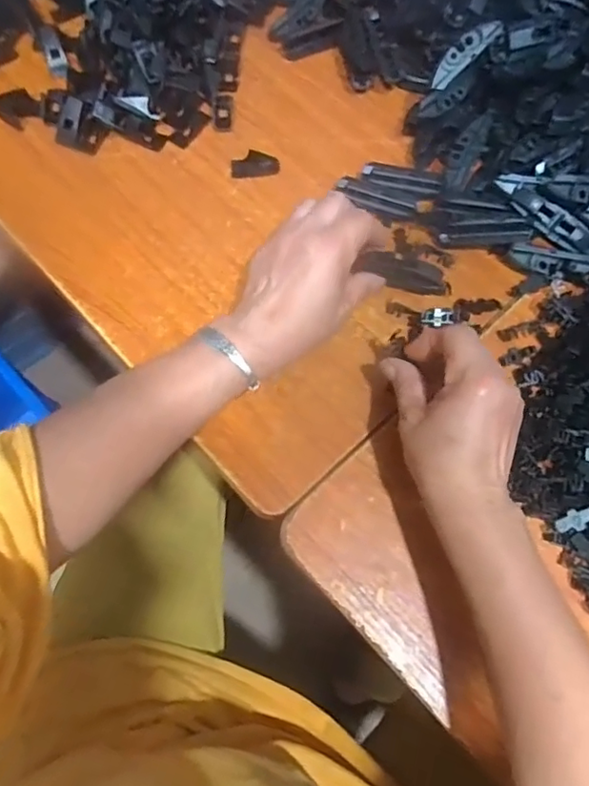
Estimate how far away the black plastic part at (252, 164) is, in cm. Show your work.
Edges: (230, 165), (279, 162)
True size ≈ 4.4 cm
Size in pixels = √((279 - 230)² + (165 - 162)²) = 49 px
Focal length ≈ 570 px
Depth = focal length · true size / size in pixels = 570 · 4.4 / 49 = 51.2 cm
